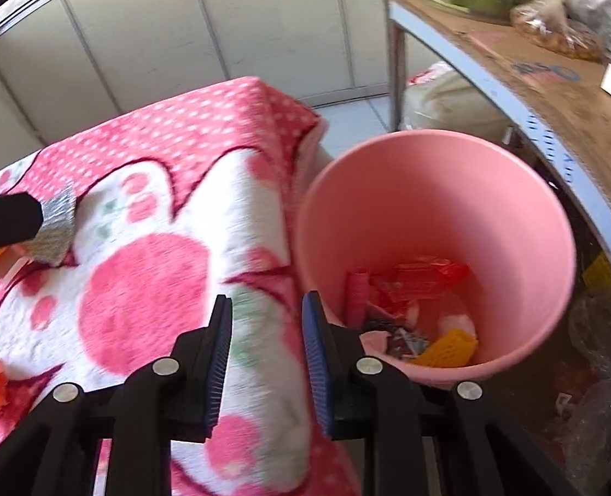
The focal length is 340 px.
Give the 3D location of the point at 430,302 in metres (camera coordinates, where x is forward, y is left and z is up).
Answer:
(0.393, -0.154, -0.068)

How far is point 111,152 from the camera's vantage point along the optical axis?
11.95 inches

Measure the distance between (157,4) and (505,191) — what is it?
3.171ft

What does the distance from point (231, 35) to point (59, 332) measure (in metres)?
0.94

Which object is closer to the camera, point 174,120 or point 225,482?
point 225,482

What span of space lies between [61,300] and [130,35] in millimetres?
924

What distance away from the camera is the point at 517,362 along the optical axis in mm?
169

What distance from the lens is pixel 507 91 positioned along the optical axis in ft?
0.82

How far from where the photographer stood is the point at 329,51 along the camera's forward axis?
3.038 ft

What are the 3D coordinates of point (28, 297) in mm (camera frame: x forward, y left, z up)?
(212, 230, -49)

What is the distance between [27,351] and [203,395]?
217mm

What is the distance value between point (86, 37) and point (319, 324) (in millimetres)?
1106

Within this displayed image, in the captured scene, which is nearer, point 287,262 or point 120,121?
point 287,262

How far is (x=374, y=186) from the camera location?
0.32 metres

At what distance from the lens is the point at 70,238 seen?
0.24m

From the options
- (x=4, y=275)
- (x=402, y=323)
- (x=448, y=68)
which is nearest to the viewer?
(x=4, y=275)

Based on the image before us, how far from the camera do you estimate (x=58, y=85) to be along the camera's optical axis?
0.80m

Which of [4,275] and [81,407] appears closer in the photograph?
[81,407]

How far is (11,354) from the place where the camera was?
181 mm

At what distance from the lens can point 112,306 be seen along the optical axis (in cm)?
19.8

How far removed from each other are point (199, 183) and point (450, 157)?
0.23 metres

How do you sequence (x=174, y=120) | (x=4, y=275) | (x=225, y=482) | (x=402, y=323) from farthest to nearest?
1. (x=402, y=323)
2. (x=174, y=120)
3. (x=4, y=275)
4. (x=225, y=482)

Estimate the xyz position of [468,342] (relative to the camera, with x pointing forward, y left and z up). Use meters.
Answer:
(0.311, -0.169, -0.100)
